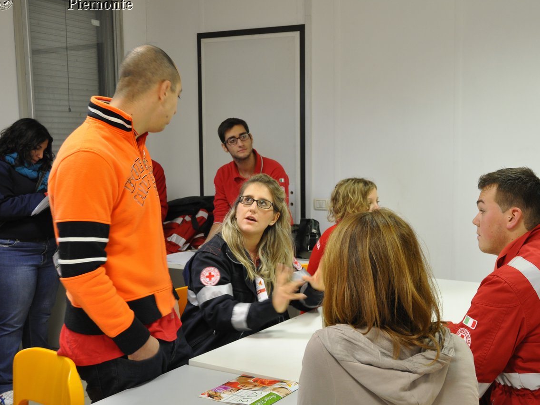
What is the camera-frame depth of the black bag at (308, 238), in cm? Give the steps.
Edge pixels: (306, 218), (306, 258)
Real span across the view ≈ 31.4 cm
Span in pixels = 258 - 218 = 40 px
Focal length ≈ 560 px
Distance = focal length × real span / span in pixels = 560 × 31.4 / 40 = 439.6 cm
